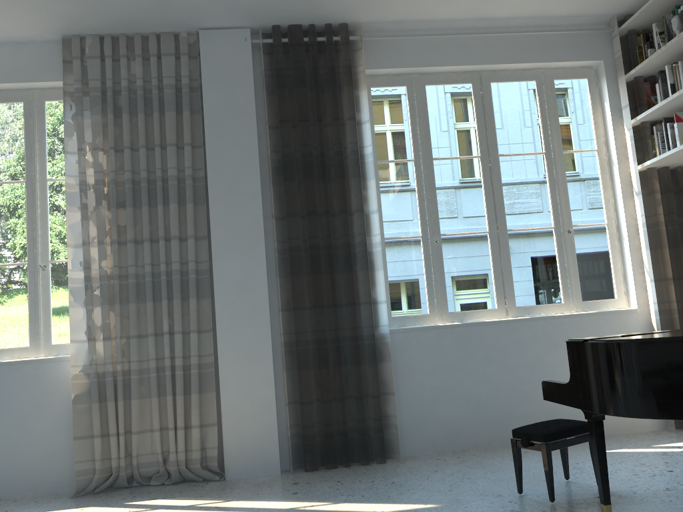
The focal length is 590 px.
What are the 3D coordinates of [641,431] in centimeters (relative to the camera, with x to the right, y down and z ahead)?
(224, 125, 442)

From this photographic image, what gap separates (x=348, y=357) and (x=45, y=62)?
10.2 feet

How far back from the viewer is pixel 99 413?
3.96m

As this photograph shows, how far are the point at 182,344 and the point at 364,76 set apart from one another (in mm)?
2391

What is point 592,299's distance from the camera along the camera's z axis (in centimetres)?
462

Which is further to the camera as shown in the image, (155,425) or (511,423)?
(511,423)

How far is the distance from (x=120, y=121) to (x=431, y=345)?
2807mm

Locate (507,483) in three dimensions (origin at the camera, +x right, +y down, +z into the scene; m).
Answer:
(0.95, 1.25, 3.37)

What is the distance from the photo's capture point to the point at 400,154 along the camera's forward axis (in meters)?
4.61

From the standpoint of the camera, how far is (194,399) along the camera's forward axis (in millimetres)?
4026

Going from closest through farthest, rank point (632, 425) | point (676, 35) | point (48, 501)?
point (48, 501) → point (676, 35) → point (632, 425)

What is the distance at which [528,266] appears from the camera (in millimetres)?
4603

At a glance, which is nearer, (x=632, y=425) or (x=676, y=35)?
(x=676, y=35)

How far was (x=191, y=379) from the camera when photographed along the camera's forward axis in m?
4.05

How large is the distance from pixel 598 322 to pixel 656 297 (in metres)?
0.50

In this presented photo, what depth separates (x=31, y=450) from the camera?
4019 millimetres

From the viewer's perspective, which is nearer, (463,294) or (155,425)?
(155,425)

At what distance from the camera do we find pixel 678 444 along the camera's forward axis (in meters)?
3.95

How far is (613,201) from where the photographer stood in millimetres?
4747

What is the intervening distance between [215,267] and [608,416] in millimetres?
3100

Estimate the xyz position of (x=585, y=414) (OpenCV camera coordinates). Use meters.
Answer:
(1.07, 0.66, 2.60)

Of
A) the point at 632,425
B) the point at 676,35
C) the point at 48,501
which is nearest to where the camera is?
the point at 48,501

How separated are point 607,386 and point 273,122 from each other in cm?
304
